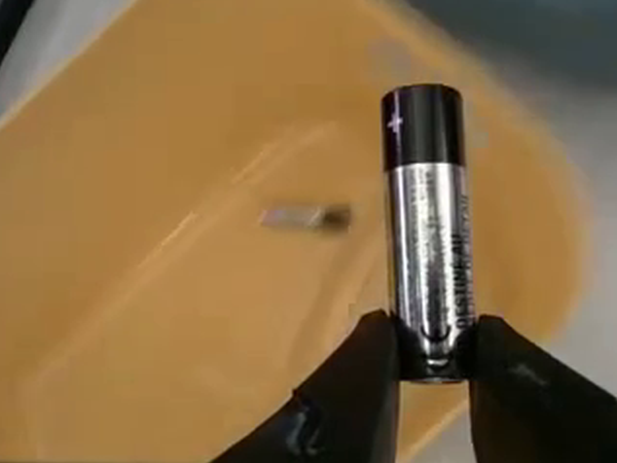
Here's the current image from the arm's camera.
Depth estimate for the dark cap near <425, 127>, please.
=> Approx. 103 mm.
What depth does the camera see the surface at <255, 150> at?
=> Approx. 335 mm.
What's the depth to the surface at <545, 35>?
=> Approx. 292 mm.
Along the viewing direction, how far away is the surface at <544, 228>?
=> Approx. 214 mm.
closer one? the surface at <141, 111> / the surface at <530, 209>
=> The surface at <530, 209>.
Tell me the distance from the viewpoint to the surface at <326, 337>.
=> Approx. 311 mm.
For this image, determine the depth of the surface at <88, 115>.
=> Approx. 252 mm.
